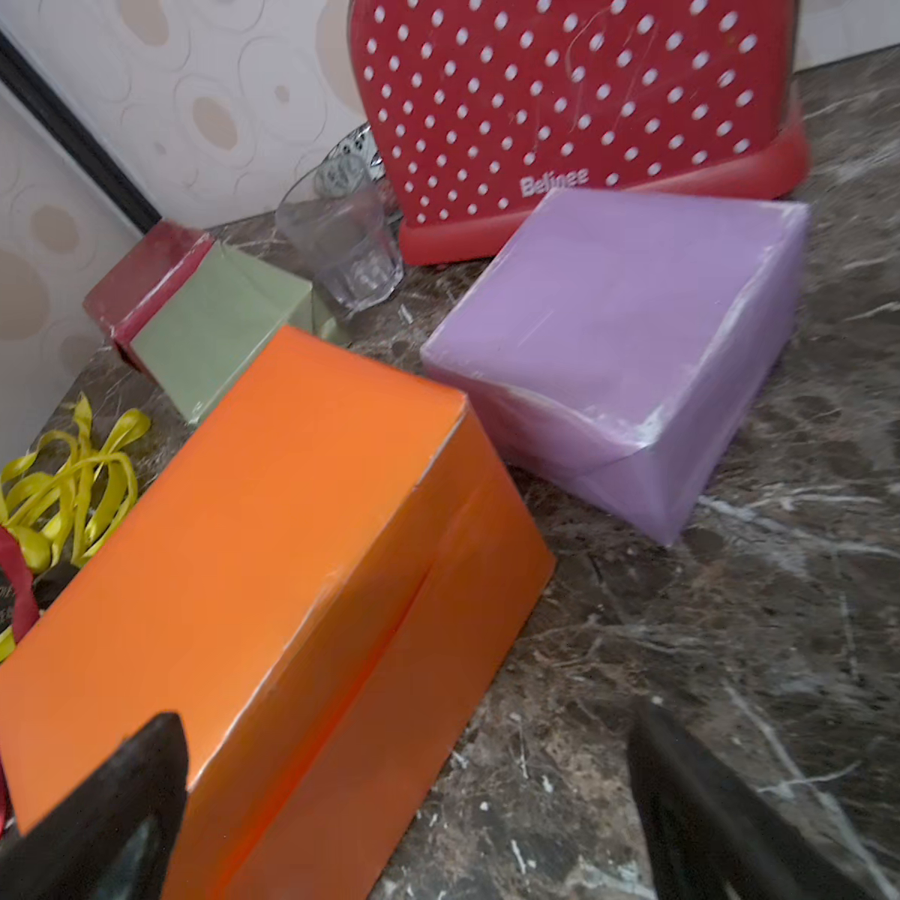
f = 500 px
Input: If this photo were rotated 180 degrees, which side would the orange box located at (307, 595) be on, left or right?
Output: right
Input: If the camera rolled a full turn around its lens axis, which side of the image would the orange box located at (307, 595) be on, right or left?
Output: left
